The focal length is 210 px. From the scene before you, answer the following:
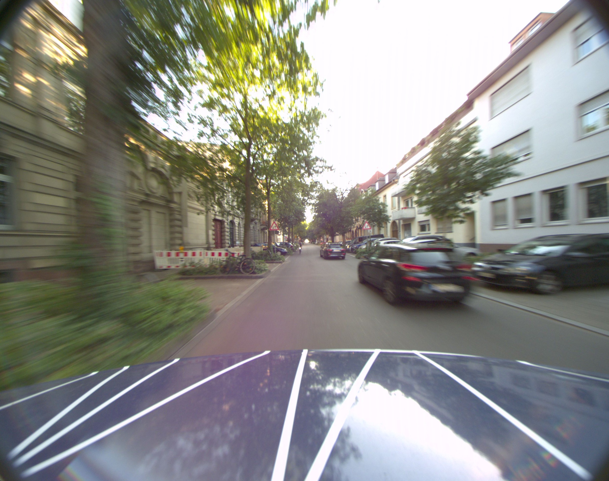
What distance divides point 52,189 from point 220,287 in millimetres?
6327

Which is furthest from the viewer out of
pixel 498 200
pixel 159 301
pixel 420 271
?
pixel 498 200

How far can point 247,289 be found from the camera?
7.97 meters

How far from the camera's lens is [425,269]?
419cm

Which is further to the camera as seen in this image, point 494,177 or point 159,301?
point 494,177

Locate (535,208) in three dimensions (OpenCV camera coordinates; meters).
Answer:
(11.34, -1.70, 10.54)

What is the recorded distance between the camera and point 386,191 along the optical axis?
29599 millimetres

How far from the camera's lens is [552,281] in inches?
213

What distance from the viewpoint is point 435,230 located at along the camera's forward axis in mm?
18890

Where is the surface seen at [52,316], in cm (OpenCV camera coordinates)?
(-307, 89, 259)

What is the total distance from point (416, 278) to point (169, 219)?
14.4 m

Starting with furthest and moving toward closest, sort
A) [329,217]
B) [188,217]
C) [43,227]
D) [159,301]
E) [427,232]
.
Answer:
[329,217]
[427,232]
[188,217]
[43,227]
[159,301]

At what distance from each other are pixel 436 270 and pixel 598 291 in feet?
18.9

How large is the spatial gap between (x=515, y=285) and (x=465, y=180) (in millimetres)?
4260

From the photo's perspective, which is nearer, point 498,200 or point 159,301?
point 159,301

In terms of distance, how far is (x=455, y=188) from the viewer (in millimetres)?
9690

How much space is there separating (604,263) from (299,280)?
8.88 metres

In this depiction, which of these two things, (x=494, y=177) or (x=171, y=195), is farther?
(x=171, y=195)

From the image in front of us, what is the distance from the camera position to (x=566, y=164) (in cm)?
924

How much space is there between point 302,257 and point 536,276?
17.5m

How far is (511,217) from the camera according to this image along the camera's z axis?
38.8 ft

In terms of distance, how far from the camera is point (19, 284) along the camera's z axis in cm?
620

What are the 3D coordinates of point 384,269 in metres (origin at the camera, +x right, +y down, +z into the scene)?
(1.97, 0.68, 5.39)
